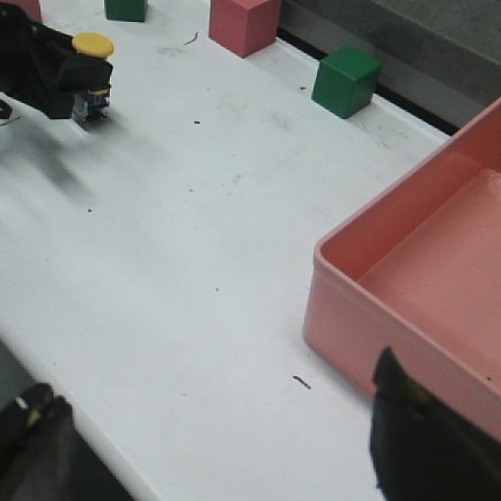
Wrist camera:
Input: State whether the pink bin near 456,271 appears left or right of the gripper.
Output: That's right.
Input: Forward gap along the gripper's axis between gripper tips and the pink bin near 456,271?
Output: That'd be 36.1 centimetres.
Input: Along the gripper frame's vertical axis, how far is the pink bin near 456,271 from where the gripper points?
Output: Move the gripper 10.7 centimetres down.
